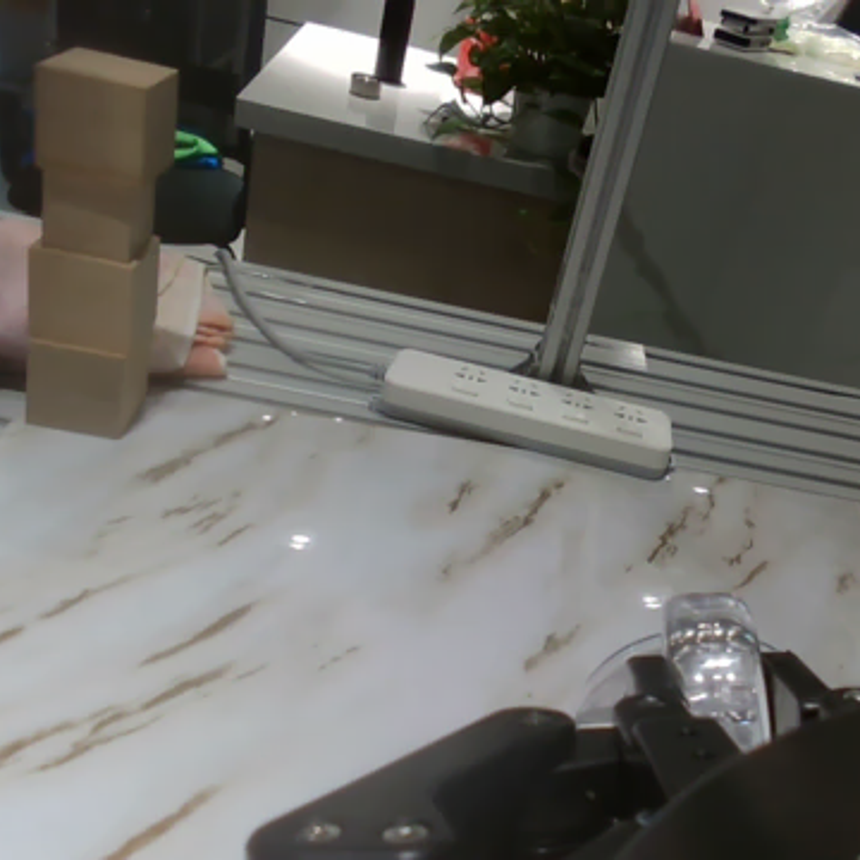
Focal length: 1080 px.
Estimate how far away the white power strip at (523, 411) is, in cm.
80.6
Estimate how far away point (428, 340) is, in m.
0.942
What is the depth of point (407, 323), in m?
0.967
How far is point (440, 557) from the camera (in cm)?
66.3
